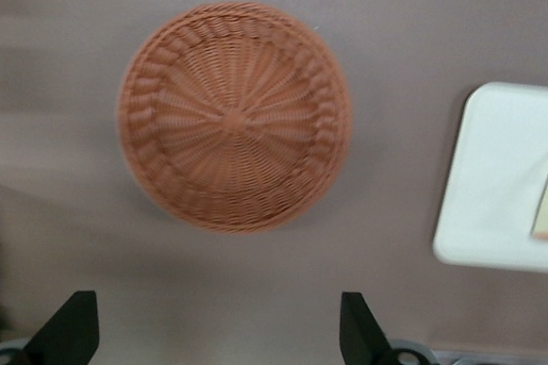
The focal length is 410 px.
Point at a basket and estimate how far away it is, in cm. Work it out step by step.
Position in the image: (234, 114)
Edge pixels: (117, 118), (351, 118)
Span in pixels = 351 − 117 = 234 px
Real span ≈ 29.1 cm
Distance = focal length × real span / span in pixels = 410 × 29.1 / 234 = 51.0 cm
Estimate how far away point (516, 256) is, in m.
0.62
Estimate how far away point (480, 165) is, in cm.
58.6
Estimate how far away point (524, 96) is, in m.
0.56
